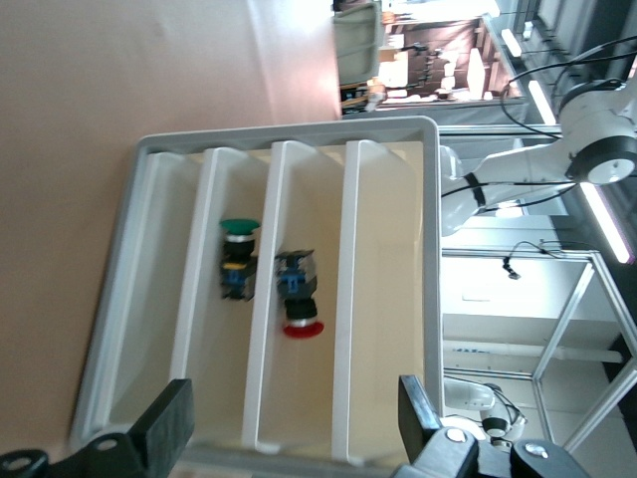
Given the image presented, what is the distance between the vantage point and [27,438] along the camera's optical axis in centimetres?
28.1

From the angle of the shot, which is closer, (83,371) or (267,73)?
(83,371)

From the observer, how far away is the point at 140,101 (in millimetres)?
389

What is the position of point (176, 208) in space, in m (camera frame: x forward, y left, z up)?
(0.408, 0.153, 0.037)

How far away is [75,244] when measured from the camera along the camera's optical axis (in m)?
0.317

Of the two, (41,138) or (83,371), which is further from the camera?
(83,371)

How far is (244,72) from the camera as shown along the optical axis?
0.633 m

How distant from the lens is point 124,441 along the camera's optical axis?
0.355 feet

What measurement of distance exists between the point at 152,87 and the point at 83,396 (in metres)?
0.308

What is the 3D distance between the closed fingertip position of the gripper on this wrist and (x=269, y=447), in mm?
155

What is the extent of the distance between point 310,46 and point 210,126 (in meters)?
0.657

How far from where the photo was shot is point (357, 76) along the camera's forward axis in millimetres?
1922

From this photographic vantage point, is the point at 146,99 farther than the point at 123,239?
Yes

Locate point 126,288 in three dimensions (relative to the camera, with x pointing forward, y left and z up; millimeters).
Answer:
(344, 175, -40)

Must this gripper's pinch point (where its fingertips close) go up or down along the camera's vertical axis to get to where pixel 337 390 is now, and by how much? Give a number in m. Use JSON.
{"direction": "down", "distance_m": 0.045}

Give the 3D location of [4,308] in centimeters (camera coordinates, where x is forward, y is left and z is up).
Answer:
(26.2, 21.7, -4.4)

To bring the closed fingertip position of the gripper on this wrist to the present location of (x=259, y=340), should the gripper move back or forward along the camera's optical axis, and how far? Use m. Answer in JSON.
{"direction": "forward", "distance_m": 0.140}

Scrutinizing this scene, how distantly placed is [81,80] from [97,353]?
0.755 ft

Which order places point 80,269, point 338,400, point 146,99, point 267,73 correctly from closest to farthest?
point 338,400, point 80,269, point 146,99, point 267,73

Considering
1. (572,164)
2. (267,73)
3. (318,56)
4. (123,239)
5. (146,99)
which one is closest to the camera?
(123,239)

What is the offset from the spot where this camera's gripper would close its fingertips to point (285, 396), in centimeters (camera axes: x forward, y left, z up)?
(16.1, 2.1, -6.8)

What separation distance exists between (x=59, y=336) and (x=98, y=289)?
51 millimetres

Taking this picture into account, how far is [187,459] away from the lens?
289 millimetres

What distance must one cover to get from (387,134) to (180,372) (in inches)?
10.51

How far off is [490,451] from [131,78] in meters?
0.418

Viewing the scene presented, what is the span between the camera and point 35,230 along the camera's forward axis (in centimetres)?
28.2

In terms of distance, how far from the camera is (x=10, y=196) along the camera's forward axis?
0.263 m
